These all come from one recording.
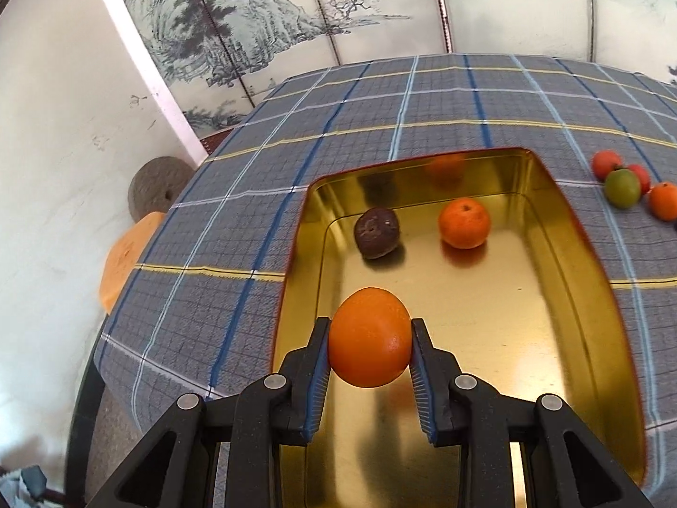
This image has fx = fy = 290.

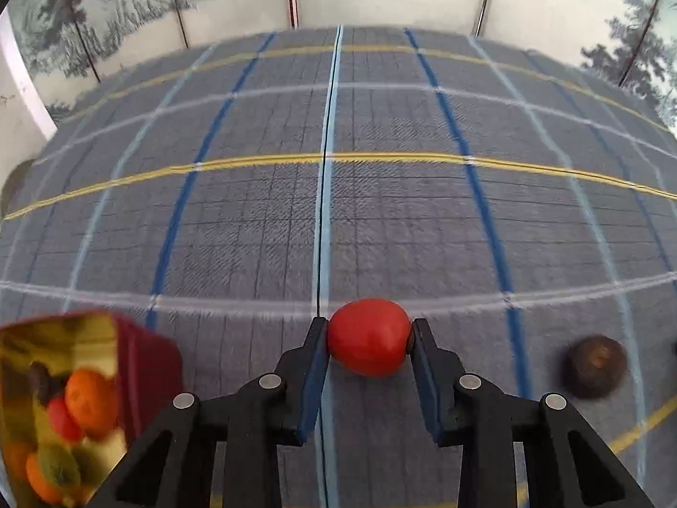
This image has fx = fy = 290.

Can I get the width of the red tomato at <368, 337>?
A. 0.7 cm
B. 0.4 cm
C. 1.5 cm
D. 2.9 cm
D.
